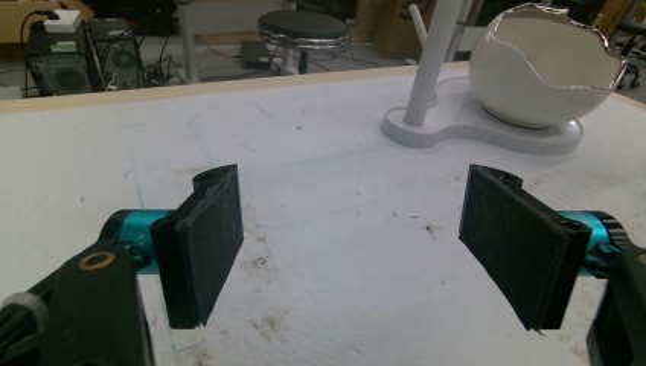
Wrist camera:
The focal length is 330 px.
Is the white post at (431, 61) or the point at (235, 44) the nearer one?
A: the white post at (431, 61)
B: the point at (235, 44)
A: the white post at (431, 61)
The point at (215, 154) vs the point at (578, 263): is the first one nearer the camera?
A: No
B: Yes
A: No
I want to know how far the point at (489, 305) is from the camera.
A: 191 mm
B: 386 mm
A: 191 mm
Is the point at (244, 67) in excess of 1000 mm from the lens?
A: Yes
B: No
A: Yes
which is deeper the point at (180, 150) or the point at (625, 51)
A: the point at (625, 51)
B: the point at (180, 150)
A: the point at (625, 51)
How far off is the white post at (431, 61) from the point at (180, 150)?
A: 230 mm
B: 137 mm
A: 230 mm
